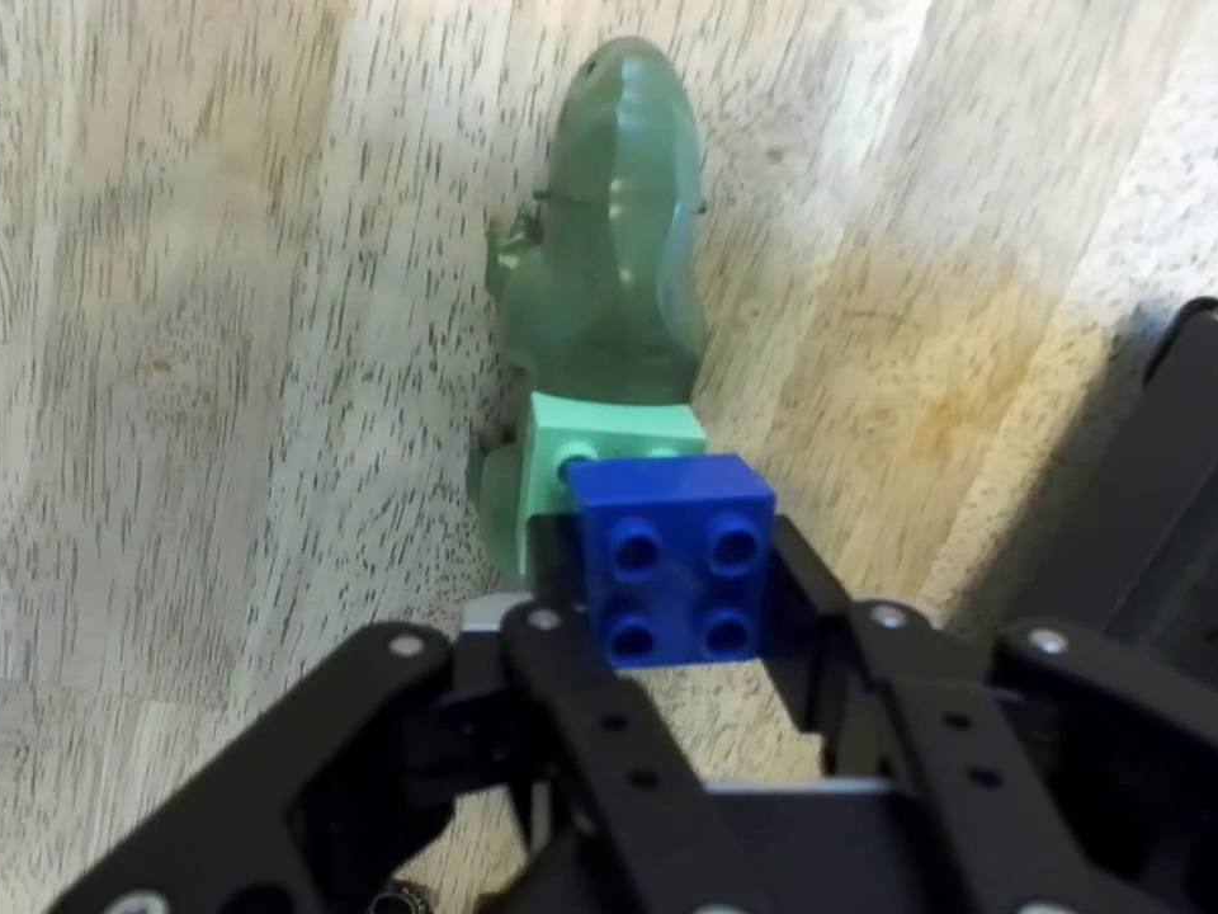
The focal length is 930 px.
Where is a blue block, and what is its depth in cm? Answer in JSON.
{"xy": [670, 559], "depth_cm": 14.8}
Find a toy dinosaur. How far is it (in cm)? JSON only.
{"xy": [622, 254], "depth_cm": 17.6}
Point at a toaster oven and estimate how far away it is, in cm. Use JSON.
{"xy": [1200, 508], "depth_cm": 21.2}
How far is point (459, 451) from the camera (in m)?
0.245
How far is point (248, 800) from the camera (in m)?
0.091
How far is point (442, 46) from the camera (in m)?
0.204
